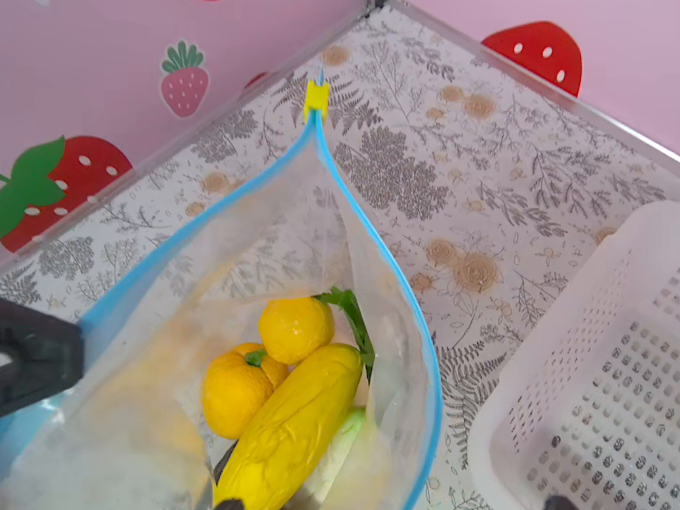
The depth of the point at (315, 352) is 0.342 m.
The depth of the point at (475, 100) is 0.589 m.
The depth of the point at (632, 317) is 0.416 m.
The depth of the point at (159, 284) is 0.161 m.
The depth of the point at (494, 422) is 0.304 m.
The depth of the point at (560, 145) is 0.532 m.
